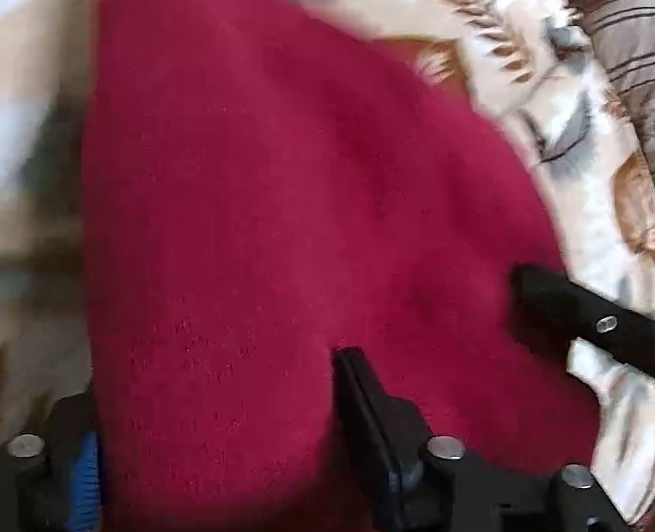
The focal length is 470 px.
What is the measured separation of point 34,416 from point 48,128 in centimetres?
10.7

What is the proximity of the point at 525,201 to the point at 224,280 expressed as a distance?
0.138 m

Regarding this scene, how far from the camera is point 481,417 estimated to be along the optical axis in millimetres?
143

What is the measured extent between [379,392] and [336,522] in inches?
1.30

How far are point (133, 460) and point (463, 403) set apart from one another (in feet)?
0.338

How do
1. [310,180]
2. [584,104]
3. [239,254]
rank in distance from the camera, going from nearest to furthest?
1. [239,254]
2. [310,180]
3. [584,104]

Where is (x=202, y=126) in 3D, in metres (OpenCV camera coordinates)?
(-0.032, -0.037, 0.116)

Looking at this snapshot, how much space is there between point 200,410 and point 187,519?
0.024 metres

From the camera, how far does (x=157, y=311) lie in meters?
0.096

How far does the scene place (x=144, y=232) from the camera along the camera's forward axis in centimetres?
10.2

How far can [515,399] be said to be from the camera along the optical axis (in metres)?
0.147

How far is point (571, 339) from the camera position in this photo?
165mm

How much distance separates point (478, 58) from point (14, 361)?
0.387 meters

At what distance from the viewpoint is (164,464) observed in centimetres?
8.5

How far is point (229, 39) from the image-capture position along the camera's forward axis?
5.26 inches

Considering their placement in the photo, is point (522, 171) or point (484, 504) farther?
point (522, 171)

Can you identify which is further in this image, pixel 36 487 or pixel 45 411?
pixel 45 411

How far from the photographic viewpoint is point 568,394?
150mm

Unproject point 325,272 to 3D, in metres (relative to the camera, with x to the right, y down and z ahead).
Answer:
(0.000, 0.002, 0.130)

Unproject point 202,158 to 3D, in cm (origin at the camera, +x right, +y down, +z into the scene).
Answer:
(-3.1, -2.7, 11.3)

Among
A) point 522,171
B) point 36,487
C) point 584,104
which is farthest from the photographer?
point 584,104

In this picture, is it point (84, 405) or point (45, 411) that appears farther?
point (45, 411)

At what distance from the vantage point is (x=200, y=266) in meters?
0.103
